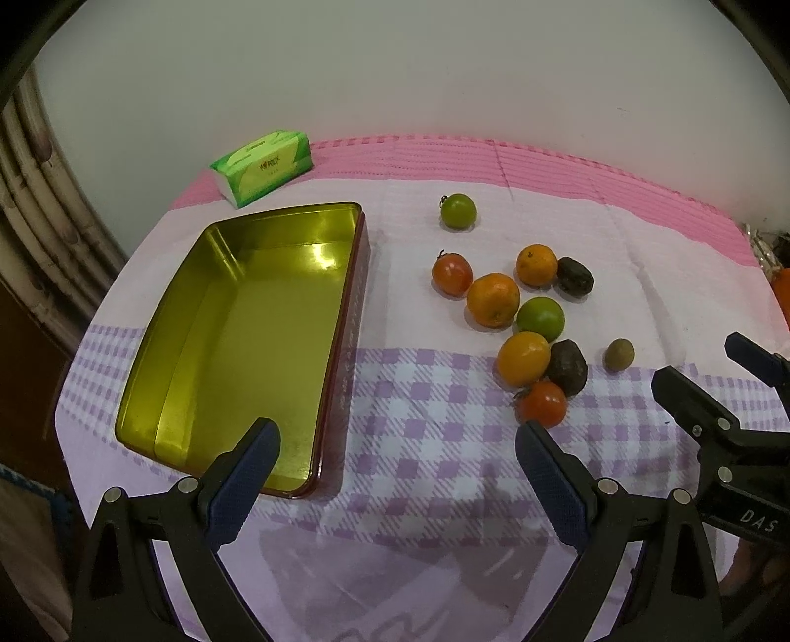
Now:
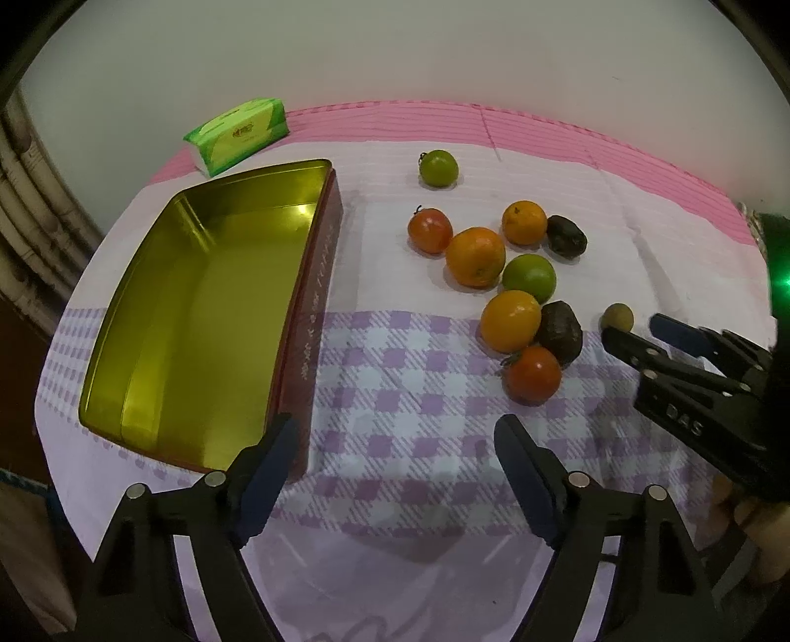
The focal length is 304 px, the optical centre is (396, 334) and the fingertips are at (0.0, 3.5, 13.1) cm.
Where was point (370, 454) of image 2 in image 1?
[399, 475]
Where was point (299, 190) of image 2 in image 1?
[328, 230]
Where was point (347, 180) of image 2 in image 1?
[371, 220]
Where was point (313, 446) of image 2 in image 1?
[347, 467]
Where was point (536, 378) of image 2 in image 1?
[545, 409]
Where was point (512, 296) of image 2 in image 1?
[525, 337]
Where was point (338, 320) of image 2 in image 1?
[370, 356]
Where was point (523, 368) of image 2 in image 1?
[533, 400]
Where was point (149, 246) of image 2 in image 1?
[182, 274]
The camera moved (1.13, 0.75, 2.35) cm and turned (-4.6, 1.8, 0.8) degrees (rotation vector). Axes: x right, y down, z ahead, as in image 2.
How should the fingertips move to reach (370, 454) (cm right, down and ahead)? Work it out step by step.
Same point in image 1: (399, 475)
Lens distortion: too large to triangulate
Depth ~ 15.3 cm
Right of the camera ~ -1.4 cm
Down from the camera ~ 6.4 cm
Offset = (right, down, depth) - fingertips = (-1.4, 6.4, 15.3) - (0.0, 3.5, 13.1) = (-1.4, 2.9, 2.2) cm
Between the fingers? no
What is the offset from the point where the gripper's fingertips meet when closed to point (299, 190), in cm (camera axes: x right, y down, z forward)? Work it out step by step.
Same point in image 1: (328, 230)
Lens distortion: too large to triangulate
Depth ~ 23.7 cm
Right of the camera ~ -8.6 cm
Down from the camera ~ -12.7 cm
Offset = (right, down, depth) - fingertips = (-8.6, -12.7, 23.7) - (0.0, 3.5, 13.1) = (-8.6, -16.2, 10.6) cm
Between the fingers? no
